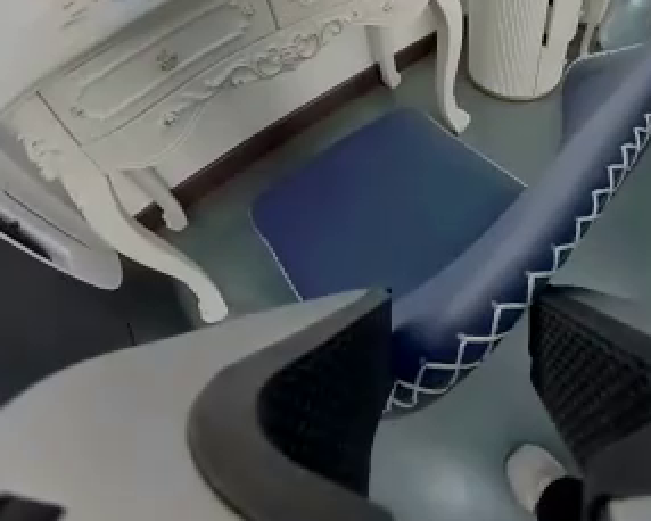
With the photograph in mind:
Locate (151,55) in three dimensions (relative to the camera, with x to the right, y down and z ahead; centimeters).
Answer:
(-29.3, -28.3, 48.4)

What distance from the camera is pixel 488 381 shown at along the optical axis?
0.786 metres

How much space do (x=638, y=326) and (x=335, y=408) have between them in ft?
0.229

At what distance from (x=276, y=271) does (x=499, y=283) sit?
1021 mm

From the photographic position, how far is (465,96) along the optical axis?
1112mm

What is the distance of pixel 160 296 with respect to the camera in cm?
100.1

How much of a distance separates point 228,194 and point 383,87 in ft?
2.368

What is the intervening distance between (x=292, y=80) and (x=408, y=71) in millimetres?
512

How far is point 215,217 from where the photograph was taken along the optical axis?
1229mm

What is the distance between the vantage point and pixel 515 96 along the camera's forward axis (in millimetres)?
1007

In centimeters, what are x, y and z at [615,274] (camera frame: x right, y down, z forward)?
(75.2, 10.1, 73.9)

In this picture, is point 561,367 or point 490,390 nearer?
point 561,367

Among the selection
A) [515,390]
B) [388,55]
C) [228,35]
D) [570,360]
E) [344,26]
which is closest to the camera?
[570,360]

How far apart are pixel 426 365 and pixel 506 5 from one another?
1.105 m

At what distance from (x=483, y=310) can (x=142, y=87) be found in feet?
1.998

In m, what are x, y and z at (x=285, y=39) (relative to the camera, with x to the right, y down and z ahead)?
(-0.102, -0.396, 0.577)

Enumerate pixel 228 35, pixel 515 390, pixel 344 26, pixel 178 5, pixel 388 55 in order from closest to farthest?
1. pixel 178 5
2. pixel 228 35
3. pixel 344 26
4. pixel 515 390
5. pixel 388 55

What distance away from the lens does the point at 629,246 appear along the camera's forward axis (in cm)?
73.9

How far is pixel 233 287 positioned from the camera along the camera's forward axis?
43.67 inches

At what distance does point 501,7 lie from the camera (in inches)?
29.04

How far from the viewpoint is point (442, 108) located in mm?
993

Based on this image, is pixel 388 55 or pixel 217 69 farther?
pixel 388 55

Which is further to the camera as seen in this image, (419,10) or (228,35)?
(419,10)
